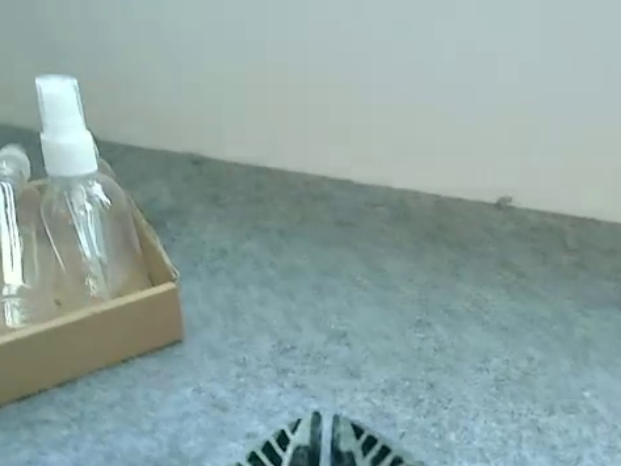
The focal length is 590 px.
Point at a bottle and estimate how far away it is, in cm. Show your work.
Position in the image: (85, 211)
Opposite edges: (43, 196), (110, 179)
Size in the image = √((110 − 43)² + (196 − 179)²) = 69 px
Real size ≈ 3.4 cm
Distance = focal length × real size ÷ size in the image = 590 × 3.4 ÷ 69 = 29.1 cm
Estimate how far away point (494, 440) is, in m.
0.307
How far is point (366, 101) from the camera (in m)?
0.457
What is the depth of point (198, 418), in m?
0.308
